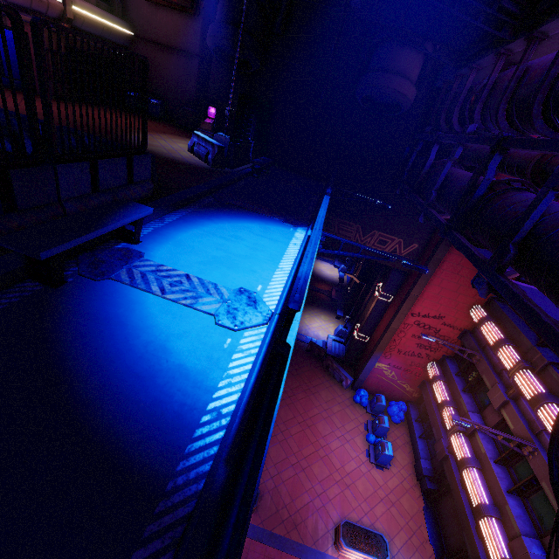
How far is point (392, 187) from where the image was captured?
52.1 ft

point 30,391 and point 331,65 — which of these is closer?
point 30,391

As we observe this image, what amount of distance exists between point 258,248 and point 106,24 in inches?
733

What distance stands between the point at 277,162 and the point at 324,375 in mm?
15184

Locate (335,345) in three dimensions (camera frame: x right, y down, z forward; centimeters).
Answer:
(482, 564, 2391)

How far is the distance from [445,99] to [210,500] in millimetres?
15482

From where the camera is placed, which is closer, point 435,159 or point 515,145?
point 515,145

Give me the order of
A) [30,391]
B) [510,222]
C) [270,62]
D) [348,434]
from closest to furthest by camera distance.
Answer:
[30,391], [510,222], [270,62], [348,434]

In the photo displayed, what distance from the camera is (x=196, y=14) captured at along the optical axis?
16078mm

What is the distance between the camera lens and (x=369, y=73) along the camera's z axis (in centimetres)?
1198

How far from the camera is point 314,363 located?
21.7 m

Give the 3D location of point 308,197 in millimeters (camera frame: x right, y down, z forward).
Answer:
(1240, -3461, 11844)

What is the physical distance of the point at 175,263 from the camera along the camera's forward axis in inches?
197

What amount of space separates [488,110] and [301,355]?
18.3 metres

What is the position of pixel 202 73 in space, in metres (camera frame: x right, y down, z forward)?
(-4.94, -13.15, 17.88)

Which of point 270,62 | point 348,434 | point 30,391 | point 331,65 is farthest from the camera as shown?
point 348,434

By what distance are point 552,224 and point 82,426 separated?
688cm

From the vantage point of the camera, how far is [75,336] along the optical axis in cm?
320

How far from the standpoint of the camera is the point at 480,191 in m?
6.49

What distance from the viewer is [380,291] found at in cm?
1920

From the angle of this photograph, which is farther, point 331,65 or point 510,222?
point 331,65

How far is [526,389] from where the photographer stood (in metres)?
11.0

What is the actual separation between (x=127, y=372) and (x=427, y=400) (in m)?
19.8
